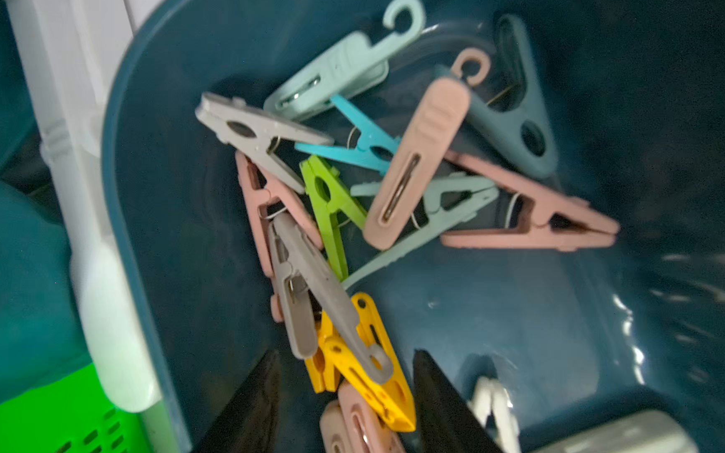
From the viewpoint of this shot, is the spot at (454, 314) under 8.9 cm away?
no
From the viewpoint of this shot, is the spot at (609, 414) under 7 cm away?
no
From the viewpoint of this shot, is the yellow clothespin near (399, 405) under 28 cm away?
yes
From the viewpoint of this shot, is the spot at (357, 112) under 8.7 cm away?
no
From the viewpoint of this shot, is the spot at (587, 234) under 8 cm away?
no
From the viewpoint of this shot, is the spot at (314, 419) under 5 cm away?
no
